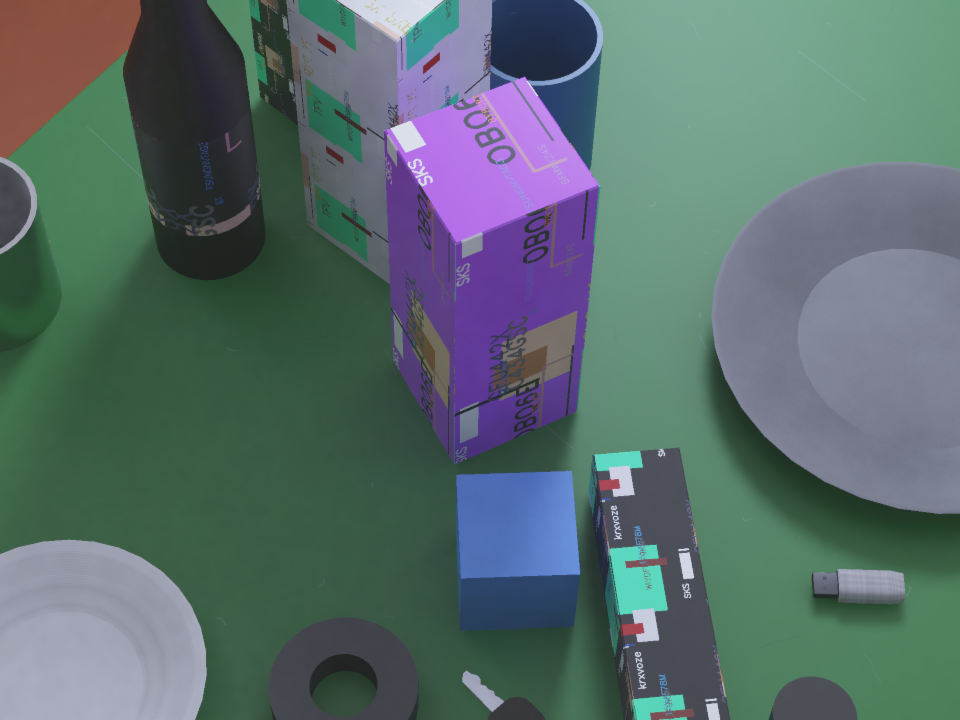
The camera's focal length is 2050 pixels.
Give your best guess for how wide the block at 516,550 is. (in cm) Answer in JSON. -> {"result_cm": 5.6}
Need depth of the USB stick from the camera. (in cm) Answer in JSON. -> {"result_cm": 100.2}
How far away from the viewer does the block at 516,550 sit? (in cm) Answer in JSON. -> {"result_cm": 95.9}
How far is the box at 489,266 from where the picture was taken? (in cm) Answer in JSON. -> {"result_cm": 91.6}
